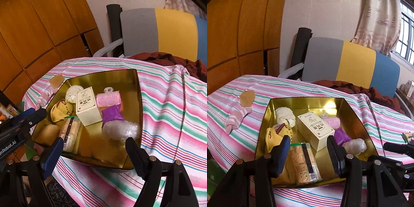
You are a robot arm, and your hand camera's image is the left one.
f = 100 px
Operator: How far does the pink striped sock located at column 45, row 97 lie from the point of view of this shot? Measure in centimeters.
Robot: 38.2 cm
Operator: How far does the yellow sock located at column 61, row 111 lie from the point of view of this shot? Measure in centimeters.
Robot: 26.9 cm
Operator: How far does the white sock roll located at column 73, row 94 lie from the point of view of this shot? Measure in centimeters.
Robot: 30.5 cm
